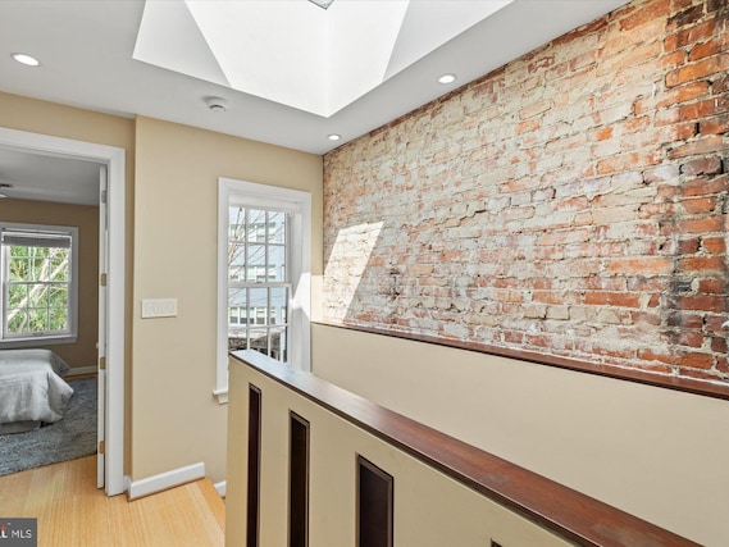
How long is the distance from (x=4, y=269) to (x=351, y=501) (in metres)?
6.28

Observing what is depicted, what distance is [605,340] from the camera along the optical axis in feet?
5.38

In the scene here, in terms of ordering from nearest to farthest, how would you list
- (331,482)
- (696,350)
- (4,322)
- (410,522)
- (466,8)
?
(410,522)
(331,482)
(696,350)
(466,8)
(4,322)

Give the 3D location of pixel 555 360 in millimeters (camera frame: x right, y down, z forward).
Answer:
(850, 388, 1749)

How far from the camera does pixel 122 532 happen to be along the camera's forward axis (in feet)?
7.06

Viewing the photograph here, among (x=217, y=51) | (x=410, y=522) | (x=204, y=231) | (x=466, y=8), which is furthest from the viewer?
(x=204, y=231)

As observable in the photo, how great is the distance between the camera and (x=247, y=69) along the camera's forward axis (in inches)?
88.8

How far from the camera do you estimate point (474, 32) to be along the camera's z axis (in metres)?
1.74

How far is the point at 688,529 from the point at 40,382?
15.6 feet

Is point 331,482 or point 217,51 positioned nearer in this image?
point 331,482

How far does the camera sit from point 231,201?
3.11 meters

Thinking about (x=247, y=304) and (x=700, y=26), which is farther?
(x=247, y=304)

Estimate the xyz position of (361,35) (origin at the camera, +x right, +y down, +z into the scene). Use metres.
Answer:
(-0.02, -1.38, 2.26)

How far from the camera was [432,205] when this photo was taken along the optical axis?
246 centimetres

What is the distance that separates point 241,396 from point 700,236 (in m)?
1.86

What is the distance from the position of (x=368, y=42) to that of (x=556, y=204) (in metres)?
1.38

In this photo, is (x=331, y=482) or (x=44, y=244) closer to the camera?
(x=331, y=482)

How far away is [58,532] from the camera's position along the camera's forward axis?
6.98 ft

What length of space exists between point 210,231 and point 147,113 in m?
0.86

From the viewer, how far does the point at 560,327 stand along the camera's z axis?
1788mm

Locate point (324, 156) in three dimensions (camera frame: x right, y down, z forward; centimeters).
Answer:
(-36, -105, 350)

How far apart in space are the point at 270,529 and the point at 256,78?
2.28m

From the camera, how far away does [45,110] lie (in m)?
2.36
